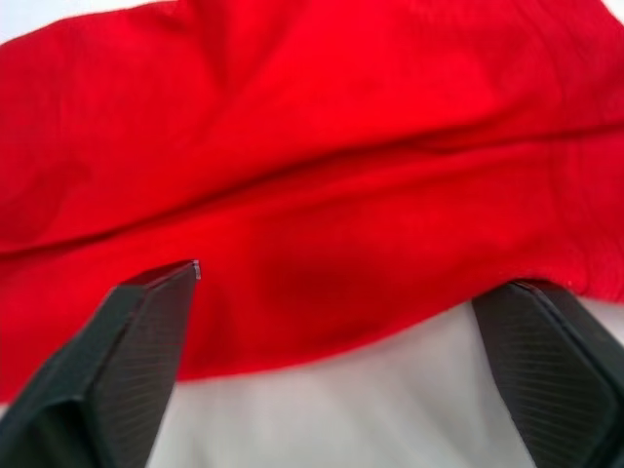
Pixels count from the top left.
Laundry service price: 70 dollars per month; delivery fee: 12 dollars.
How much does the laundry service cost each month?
The laundry service costs 70 dollars per month.
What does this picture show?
It shows a wrinkled red cloth on a pale surface, with two dark gripper fingers at its near edge.
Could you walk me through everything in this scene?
A bright red piece of fabric with soft creases lies across a pale white or grey surface. Two dark gripper fingers reach in from the lower corners, and the right one is partly tucked under the edge of the fabric.
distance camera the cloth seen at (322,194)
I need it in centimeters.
Roughly 10.7 centimeters.
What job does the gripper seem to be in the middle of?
It seems to be handling or folding a piece of fabric.
